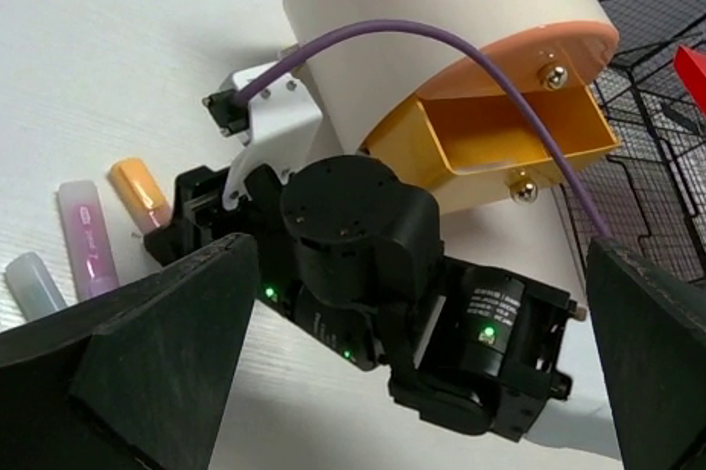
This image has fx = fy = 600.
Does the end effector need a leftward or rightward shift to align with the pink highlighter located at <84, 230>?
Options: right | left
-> left
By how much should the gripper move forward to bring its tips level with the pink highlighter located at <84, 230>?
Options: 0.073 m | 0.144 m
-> 0.144 m
